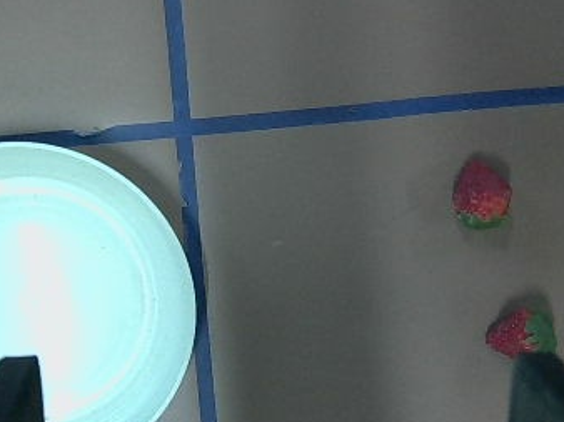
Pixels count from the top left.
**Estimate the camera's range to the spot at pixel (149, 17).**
44.0 centimeters.

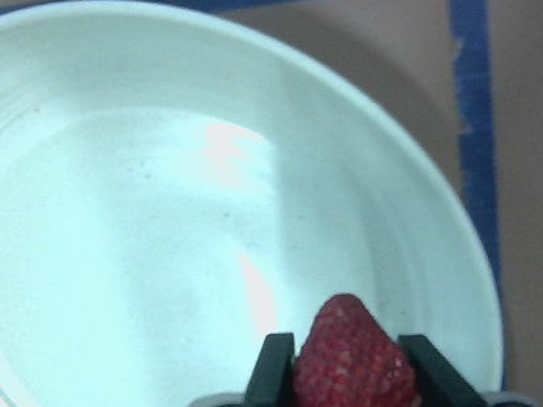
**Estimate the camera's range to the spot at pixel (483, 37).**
16.3 centimeters.

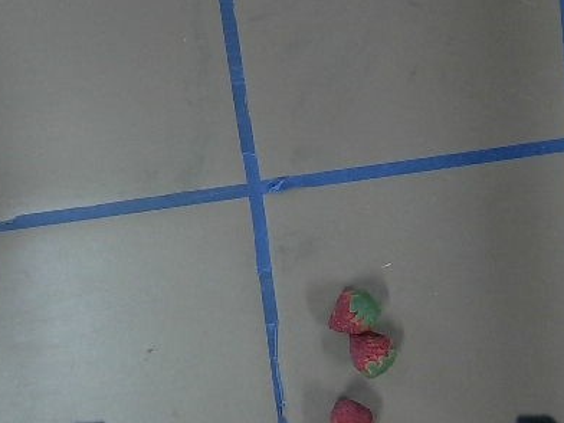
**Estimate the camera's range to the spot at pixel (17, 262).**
48.1 centimeters.

